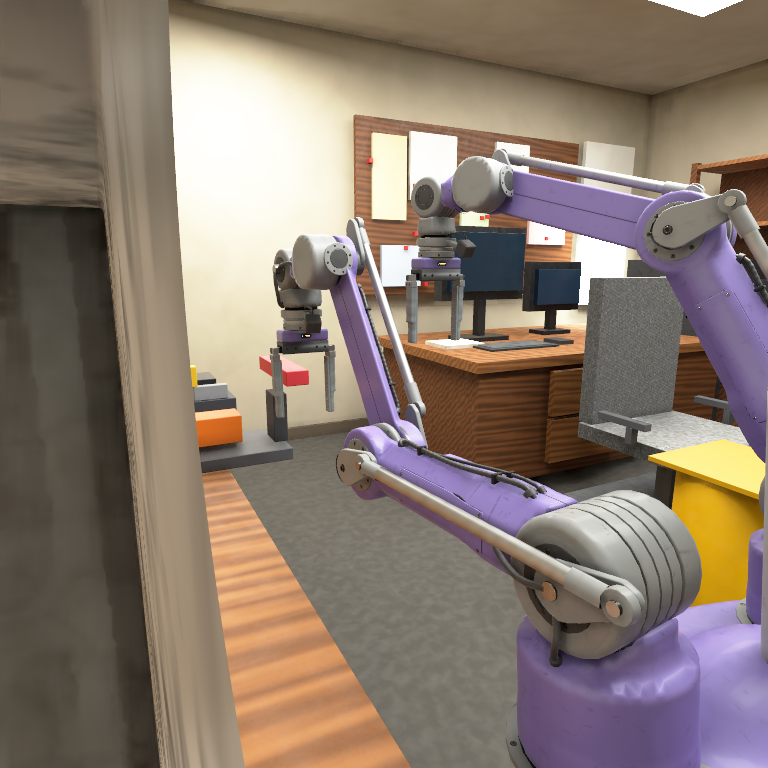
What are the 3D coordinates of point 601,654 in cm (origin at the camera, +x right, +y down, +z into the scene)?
(16.3, 20.3, 41.1)

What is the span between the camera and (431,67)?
4.061 m

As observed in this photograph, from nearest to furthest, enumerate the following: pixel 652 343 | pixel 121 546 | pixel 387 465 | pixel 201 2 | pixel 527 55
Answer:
1. pixel 121 546
2. pixel 387 465
3. pixel 652 343
4. pixel 201 2
5. pixel 527 55

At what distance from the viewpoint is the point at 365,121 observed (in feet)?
12.512

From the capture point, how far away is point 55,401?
29.8 cm

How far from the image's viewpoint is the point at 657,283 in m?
2.559

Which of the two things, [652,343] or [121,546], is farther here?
[652,343]

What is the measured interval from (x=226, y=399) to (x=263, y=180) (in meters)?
2.751

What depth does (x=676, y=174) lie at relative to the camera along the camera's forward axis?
4935 mm

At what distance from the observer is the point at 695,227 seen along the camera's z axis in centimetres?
62.5

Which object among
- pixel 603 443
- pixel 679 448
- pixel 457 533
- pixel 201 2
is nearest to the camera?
pixel 457 533

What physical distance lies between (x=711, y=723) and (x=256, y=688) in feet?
1.334

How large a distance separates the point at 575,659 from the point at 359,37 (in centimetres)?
425.8

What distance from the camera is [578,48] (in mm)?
3994

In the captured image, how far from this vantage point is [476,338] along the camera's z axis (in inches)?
141.89

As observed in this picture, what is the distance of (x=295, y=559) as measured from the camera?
242.6cm

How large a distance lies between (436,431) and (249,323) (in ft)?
4.970

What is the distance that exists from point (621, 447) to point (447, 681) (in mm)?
1248

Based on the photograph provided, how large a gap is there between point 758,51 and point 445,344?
10.939ft

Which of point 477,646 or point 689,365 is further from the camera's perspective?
point 689,365

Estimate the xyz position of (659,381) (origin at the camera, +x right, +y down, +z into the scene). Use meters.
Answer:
(1.355, -0.012, 2.698)

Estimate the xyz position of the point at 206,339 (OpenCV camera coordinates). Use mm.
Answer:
(-1201, -301, 3711)

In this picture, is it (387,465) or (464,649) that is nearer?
(387,465)
